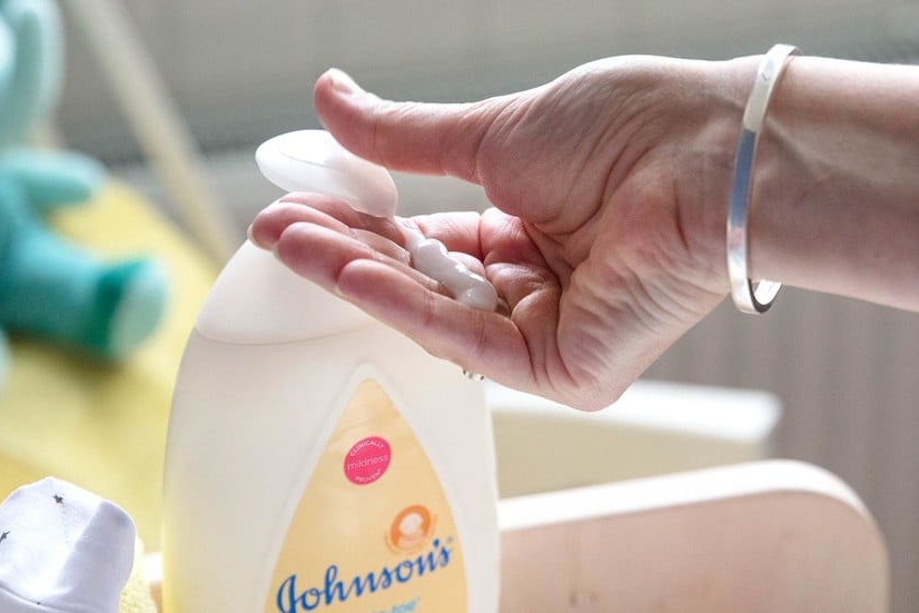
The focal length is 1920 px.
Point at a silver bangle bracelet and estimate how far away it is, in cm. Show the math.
Position in the image: (743, 185)
Endpoints: (739, 309), (772, 47)
Apparent span = sqrt((772 - 739)^2 + (309 - 47)^2) = 264 px
Physical span: about 6.5 cm
Distance from the camera = focal length * physical span / apparent span = 1920 * 6.5 / 264 = 47.3 cm
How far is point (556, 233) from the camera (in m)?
0.52
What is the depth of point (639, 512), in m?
0.53
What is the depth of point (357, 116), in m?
0.50
